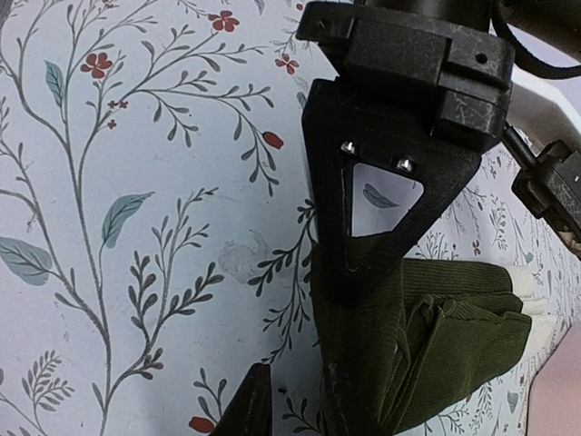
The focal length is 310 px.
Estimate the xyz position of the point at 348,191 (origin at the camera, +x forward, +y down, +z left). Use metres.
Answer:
(0.135, -0.011, -0.025)

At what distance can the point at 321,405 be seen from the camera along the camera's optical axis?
12.6 centimetres

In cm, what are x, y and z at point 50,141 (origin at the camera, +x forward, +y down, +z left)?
(10.0, -3.1, 10.2)

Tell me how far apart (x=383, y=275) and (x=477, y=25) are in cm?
10.5

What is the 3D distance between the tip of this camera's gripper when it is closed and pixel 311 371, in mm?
40

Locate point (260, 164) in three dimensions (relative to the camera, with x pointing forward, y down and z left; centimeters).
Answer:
(14.2, -2.4, 1.4)

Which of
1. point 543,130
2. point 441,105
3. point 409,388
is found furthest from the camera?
point 409,388

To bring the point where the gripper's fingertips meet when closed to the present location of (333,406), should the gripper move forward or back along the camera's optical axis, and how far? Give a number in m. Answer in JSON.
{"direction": "back", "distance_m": 0.024}

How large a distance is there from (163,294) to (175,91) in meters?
0.092

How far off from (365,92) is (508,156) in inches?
11.27

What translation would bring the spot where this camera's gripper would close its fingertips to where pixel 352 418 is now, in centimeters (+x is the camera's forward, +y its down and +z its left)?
(-3.3, -0.5, -1.3)

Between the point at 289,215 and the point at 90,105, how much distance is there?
0.345 feet

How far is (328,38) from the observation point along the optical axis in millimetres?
79

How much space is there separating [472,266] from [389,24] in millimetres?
166

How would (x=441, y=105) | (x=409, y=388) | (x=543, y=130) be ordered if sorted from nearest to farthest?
1. (x=441, y=105)
2. (x=543, y=130)
3. (x=409, y=388)

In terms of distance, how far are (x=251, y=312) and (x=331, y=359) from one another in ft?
0.137

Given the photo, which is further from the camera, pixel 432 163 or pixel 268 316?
pixel 268 316

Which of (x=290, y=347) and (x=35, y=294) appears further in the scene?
(x=290, y=347)

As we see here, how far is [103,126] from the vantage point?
4.42 inches

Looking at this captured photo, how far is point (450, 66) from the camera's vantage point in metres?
0.067

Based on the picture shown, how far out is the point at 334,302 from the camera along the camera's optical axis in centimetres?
12.6

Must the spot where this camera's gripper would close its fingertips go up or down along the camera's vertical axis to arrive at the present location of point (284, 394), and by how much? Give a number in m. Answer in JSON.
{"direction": "down", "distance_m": 0.026}

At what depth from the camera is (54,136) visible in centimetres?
10.1

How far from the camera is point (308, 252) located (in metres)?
0.142

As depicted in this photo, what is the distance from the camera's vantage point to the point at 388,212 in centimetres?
17.1

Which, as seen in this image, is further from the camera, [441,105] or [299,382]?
[299,382]

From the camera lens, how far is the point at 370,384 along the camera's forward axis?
11.0cm
